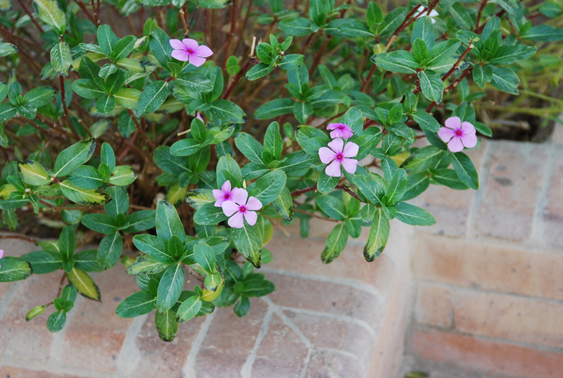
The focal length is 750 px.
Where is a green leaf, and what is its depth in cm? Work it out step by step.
Position in the image: (377, 236)
Endpoints: (370, 261), (382, 209)
Size in the image = sqrt((382 - 370)^2 + (261 - 209)^2) = 53 px
True size ≈ 5.2 cm
Distance from the camera = focal length * true size / size in the image = 750 * 5.2 / 53 = 73.6 cm
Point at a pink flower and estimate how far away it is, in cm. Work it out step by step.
Position in the image: (190, 51)
Endpoints: (170, 45), (210, 55)
Size in the image = sqrt((210 - 170)^2 + (55 - 45)^2) = 41 px
True size ≈ 4.2 cm
Distance from the camera = focal length * true size / size in the image = 750 * 4.2 / 41 = 76.8 cm
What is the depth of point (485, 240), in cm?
103.1
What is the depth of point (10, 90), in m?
0.791
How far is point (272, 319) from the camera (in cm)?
90.4
